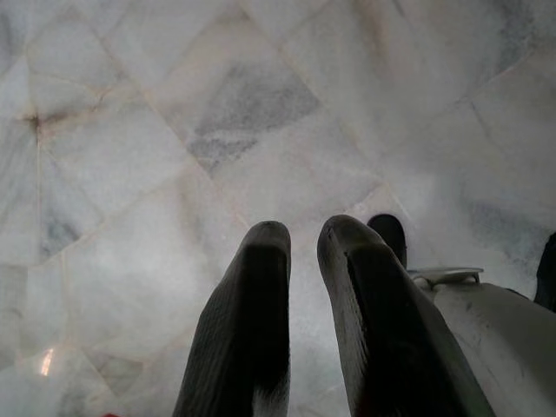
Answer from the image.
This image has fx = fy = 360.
Judging by eye, the spot at pixel 62,380 is 817 mm from the camera.
In camera coordinates, the spot at pixel 455,149 has a depth of 630 mm.
Looking at the spot at pixel 495,83 and the spot at pixel 136,287, the one further back is the spot at pixel 136,287.
The scene depth at the spot at pixel 104,375 is 794 mm.
The distance of the spot at pixel 136,287 from the spot at pixel 495,83 is about 795 mm.
The estimated depth of the spot at pixel 174,112 from the camera is 724 mm.
